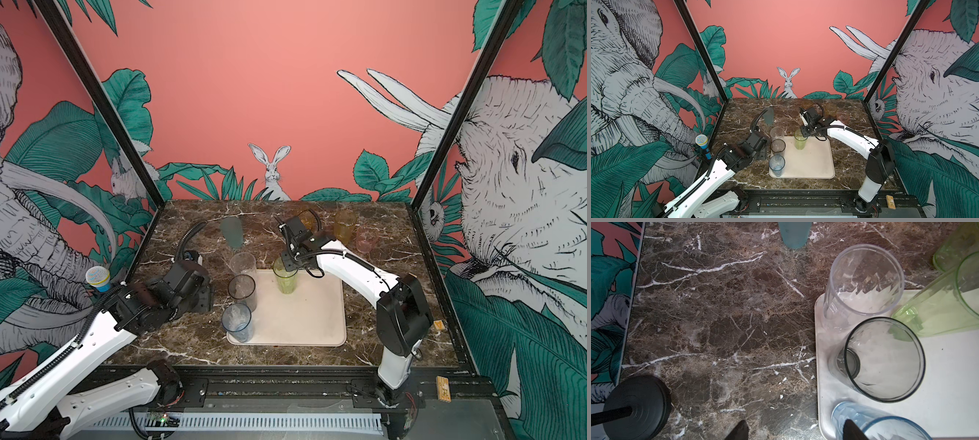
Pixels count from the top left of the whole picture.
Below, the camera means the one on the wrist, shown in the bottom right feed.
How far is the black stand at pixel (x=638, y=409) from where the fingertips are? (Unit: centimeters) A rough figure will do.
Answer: 33cm in a straight line.
